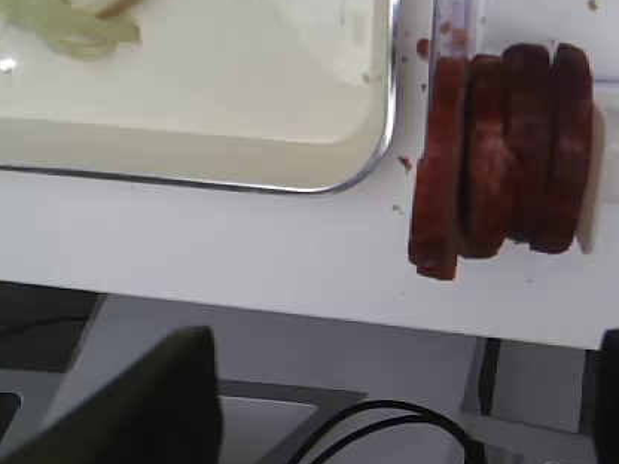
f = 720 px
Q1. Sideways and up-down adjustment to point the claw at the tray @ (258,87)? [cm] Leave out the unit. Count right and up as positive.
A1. [-5.1, 1.3]

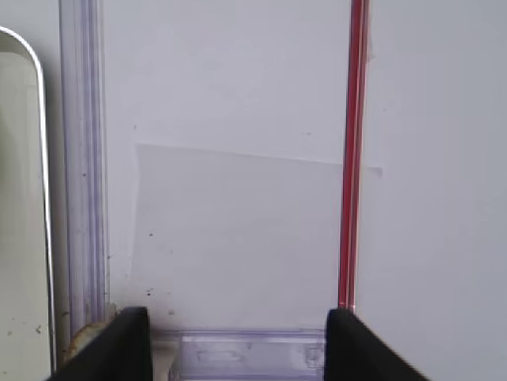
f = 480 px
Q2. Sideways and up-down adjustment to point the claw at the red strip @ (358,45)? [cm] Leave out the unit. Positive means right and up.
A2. [7.4, 6.0]

